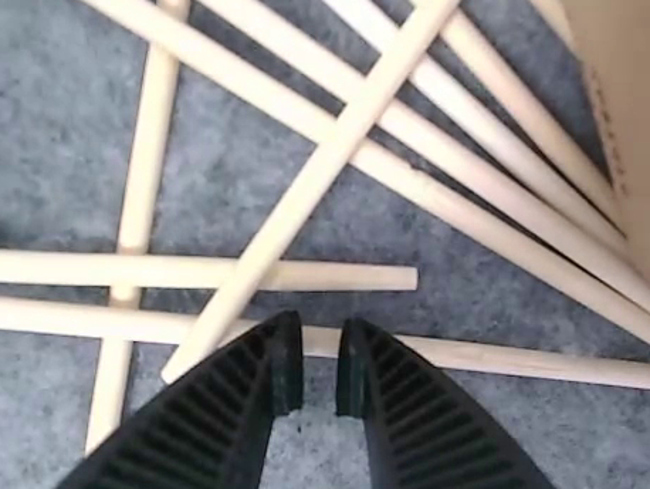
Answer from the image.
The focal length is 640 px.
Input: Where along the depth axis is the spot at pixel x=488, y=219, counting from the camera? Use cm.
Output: 12.2
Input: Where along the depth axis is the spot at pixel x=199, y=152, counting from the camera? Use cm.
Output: 12.1
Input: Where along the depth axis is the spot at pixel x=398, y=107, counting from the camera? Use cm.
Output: 11.6
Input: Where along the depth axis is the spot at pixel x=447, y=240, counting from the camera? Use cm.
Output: 12.8
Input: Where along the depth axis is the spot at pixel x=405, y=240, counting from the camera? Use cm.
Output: 12.8
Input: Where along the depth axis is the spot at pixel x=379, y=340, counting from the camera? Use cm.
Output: 11.3
